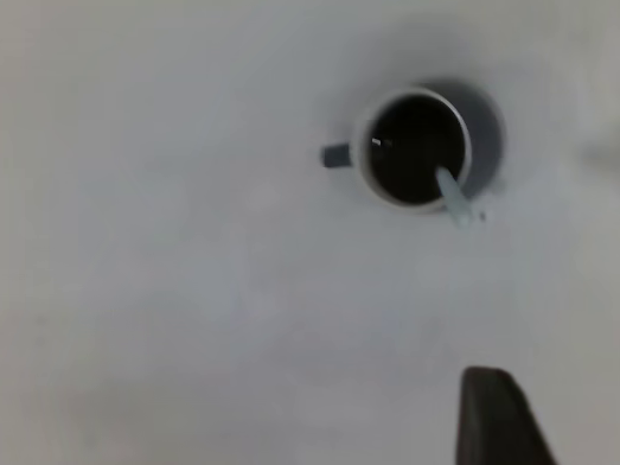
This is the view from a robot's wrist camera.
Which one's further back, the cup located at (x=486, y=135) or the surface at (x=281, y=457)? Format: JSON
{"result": "surface at (x=281, y=457)"}
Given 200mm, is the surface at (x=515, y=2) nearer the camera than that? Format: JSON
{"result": false}
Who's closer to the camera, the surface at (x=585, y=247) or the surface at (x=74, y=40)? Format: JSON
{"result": "surface at (x=585, y=247)"}
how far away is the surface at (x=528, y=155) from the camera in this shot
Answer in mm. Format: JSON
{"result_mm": 522}
